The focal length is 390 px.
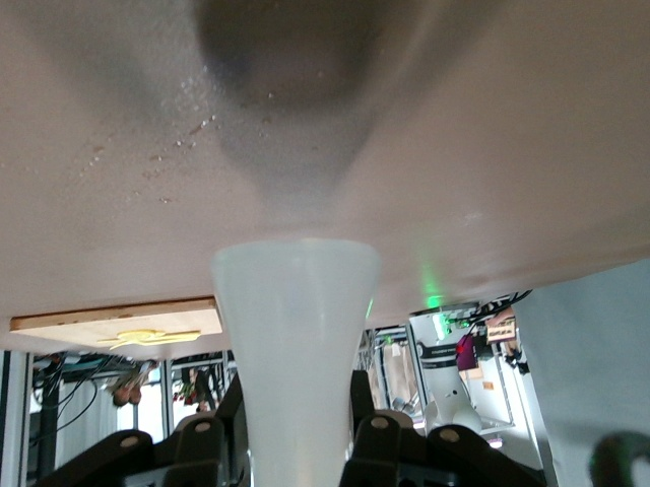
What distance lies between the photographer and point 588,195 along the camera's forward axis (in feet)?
1.113

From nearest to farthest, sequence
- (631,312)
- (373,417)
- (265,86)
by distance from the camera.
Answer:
(373,417) → (265,86) → (631,312)

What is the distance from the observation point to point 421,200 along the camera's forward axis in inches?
11.52

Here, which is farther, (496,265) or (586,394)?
(586,394)

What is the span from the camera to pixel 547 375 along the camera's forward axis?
6.303 feet

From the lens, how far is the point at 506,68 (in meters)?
0.157

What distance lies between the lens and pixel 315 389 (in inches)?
4.88

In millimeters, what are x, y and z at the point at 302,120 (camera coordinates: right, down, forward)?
(-11, -55, 172)

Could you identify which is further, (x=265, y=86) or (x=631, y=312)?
(x=631, y=312)

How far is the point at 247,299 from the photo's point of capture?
129 mm

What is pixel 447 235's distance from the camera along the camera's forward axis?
0.405 metres

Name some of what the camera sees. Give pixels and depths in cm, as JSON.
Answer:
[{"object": "sauce", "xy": [295, 335], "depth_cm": 12.5}]

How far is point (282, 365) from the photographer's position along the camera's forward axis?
0.408 feet

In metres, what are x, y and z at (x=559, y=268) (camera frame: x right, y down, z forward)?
(0.459, 0.046, 0.774)

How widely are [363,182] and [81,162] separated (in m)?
0.150

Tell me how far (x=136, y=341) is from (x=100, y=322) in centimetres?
22.5

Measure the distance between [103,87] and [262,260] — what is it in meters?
0.084

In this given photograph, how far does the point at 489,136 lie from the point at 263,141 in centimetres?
12.1
